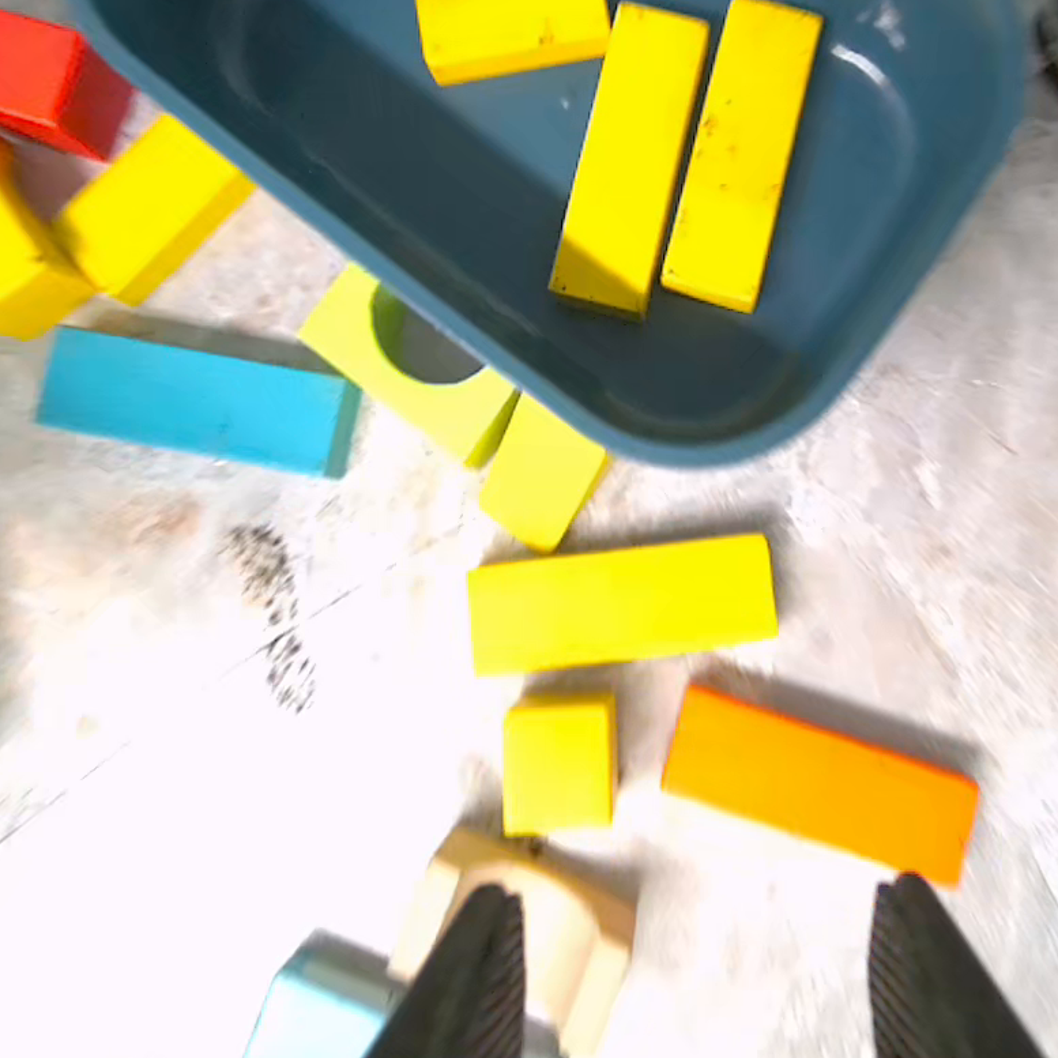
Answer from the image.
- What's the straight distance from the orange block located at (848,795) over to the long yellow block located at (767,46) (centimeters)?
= 21.3
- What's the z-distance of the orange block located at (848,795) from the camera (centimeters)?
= 26.8
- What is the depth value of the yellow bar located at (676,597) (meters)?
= 0.272
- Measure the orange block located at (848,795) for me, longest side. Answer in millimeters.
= 90
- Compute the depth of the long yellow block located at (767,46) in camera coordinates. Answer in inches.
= 11.4
